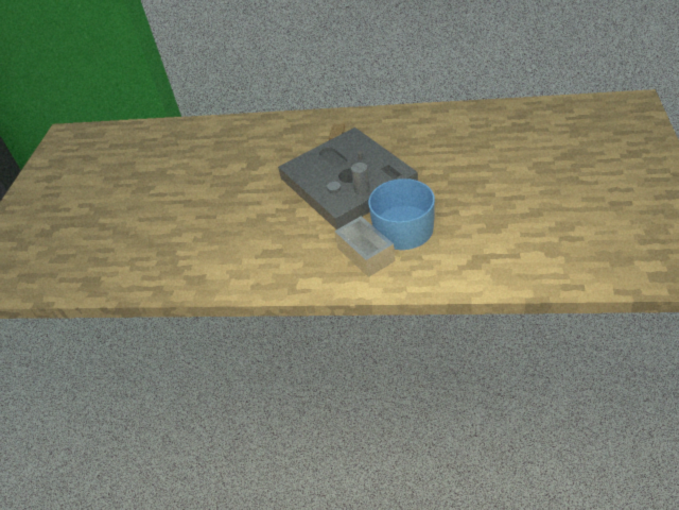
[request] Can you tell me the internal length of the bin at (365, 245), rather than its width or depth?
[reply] 0.08 m
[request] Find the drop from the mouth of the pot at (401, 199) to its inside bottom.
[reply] 0.06 m
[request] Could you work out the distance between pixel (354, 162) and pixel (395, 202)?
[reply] 0.13 m
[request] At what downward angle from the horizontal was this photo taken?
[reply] 45 deg
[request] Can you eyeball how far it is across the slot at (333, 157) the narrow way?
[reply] 0.03 m
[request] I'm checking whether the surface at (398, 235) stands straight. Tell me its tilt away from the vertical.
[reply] 3 deg
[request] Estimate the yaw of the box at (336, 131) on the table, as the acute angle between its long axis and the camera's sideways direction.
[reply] 80 deg
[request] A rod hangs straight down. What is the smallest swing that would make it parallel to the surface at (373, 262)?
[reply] 1 deg
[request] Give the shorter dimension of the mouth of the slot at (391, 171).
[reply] 0.02 m
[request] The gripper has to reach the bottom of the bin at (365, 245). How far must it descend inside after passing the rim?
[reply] 0.03 m
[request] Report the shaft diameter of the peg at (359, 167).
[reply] 0.03 m
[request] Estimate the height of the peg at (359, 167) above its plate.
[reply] 0.05 m
